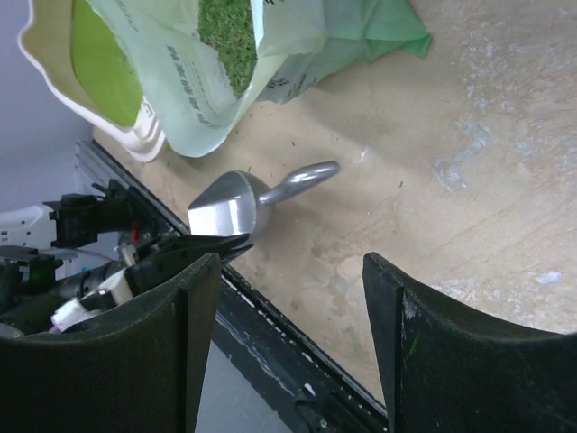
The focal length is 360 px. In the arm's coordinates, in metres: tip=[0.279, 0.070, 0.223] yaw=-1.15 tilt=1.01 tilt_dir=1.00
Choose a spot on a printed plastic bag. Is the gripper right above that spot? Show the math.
Printed plastic bag: at (307, 40)
Where the gripper would land: (454, 218)
Offset right in the picture ≈ -0.049 m
Offset up in the picture ≈ 0.121 m
Picture right, in the arm's axes = (cos(yaw), sin(yaw)) = (cos(-1.15), sin(-1.15)) = (0.408, -0.913)
Picture up, in the arm's axes = (-sin(yaw), cos(yaw)) = (0.913, 0.408)
Move = offset right × picture right + offset up × picture up = -0.049 × (0.408, -0.913) + 0.121 × (0.913, 0.408) = (0.090, 0.094) m
Target = tip + move = (0.279, 0.070) + (0.090, 0.094) = (0.369, 0.164) m
Distance to move = √(0.090² + 0.094²) = 0.130 m
Lined up (within 0.02 m)? 0.130 ≥ 0.02, so no
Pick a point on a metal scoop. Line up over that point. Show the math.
Metal scoop: at (237, 205)
Where the gripper would land: (454, 218)
Offset right in the picture ≈ -0.188 m
Offset up in the picture ≈ 0.010 m
Picture right, in the arm's axes = (cos(yaw), sin(yaw)) = (cos(-1.15), sin(-1.15)) = (0.408, -0.913)
Picture up, in the arm's axes = (-sin(yaw), cos(yaw)) = (0.913, 0.408)
Move = offset right × picture right + offset up × picture up = -0.188 × (0.408, -0.913) + 0.010 × (0.913, 0.408) = (-0.068, 0.176) m
Target = tip + move = (0.279, 0.070) + (-0.068, 0.176) = (0.211, 0.246) m
Distance to move = √((-0.068)² + 0.176²) = 0.189 m
Lined up to begin with (within 0.02 m)? 0.189 ≥ 0.02, so no
